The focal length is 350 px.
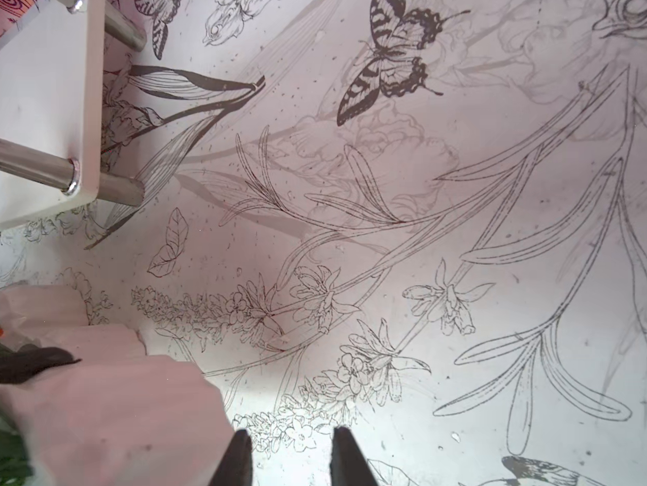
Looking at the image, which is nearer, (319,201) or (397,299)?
(397,299)

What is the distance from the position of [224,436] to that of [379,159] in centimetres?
17.1

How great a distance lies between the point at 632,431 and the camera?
0.164 m

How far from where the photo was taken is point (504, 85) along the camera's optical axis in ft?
0.661

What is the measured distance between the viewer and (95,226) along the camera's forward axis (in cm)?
36.4

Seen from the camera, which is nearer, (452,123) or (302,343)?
(452,123)

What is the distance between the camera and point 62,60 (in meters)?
0.300

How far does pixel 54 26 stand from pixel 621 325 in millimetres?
478

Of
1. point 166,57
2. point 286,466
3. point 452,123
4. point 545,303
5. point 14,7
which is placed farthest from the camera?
point 14,7

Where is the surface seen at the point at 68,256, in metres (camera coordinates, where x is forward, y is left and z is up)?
(0.383, 0.303, -0.015)

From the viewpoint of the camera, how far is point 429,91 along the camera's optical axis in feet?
0.718

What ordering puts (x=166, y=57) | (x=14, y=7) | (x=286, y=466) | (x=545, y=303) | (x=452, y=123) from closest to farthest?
(x=545, y=303), (x=452, y=123), (x=286, y=466), (x=166, y=57), (x=14, y=7)

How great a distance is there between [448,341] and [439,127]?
115 millimetres

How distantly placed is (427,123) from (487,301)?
0.332ft

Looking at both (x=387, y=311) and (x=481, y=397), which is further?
(x=387, y=311)

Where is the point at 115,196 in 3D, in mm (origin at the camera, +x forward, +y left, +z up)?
(308, 195, 41)

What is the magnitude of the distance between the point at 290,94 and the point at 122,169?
20.8 centimetres

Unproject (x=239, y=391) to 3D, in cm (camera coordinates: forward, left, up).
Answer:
(25.7, 6.4, -10.5)

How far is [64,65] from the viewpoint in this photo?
29.8 cm

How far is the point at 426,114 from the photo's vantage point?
0.218 meters

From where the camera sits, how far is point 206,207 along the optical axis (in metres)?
0.291

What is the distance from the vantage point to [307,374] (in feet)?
0.768

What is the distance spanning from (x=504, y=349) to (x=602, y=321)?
4.2cm
